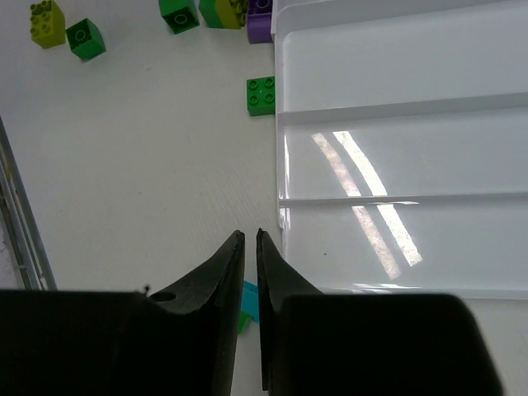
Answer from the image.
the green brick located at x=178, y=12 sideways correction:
Left 88 millimeters
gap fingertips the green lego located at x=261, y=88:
212 millimeters
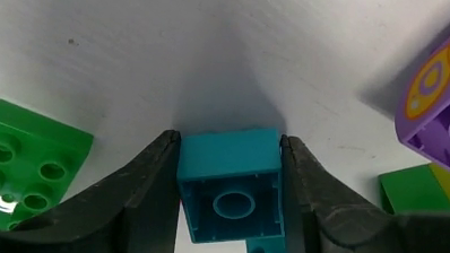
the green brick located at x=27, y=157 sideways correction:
Left 64 millimeters
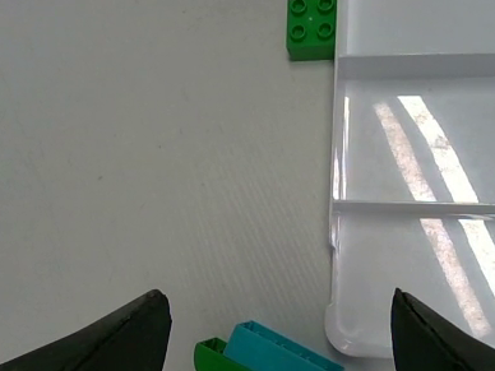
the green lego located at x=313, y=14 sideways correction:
Right 13 millimeters
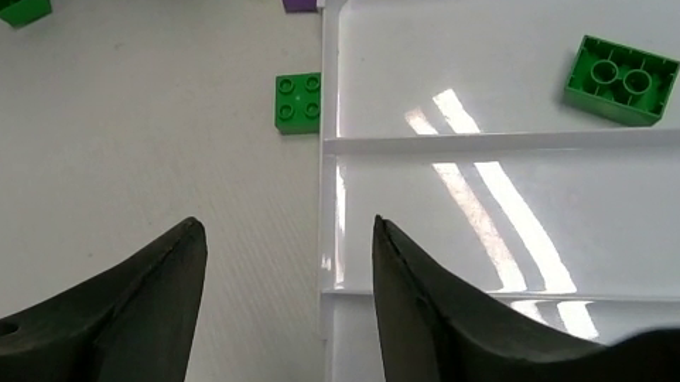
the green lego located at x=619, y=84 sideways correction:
Right 163 millimeters
